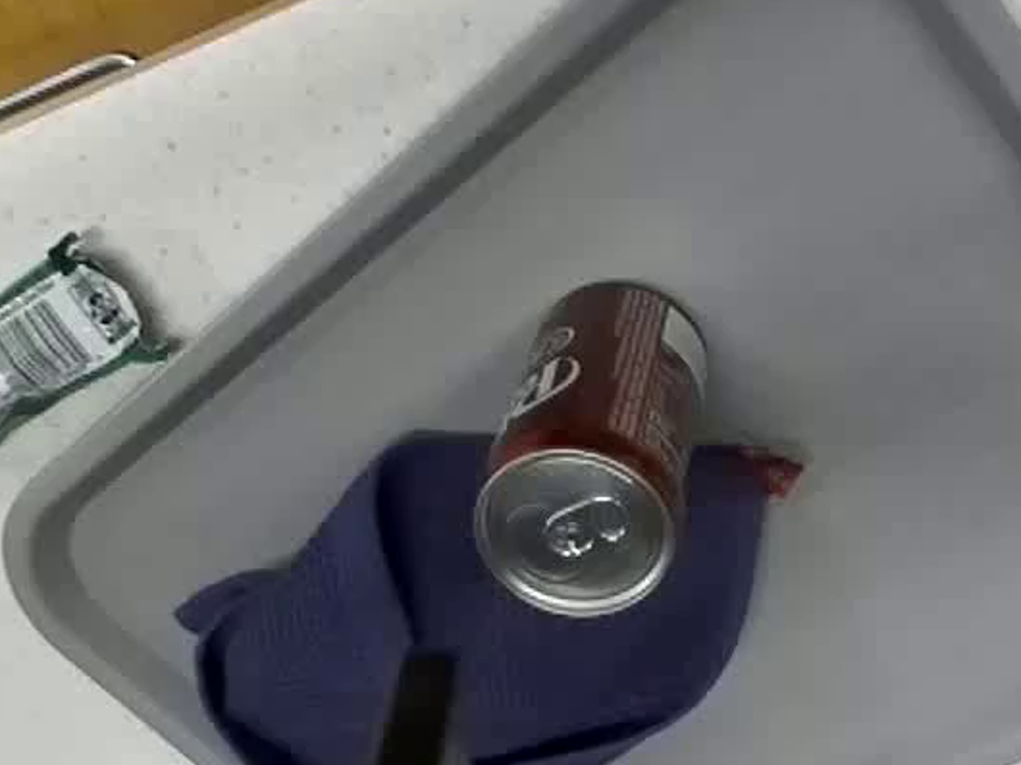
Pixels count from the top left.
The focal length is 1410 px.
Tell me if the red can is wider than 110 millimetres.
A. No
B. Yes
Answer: A
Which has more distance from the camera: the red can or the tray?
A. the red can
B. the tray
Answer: B
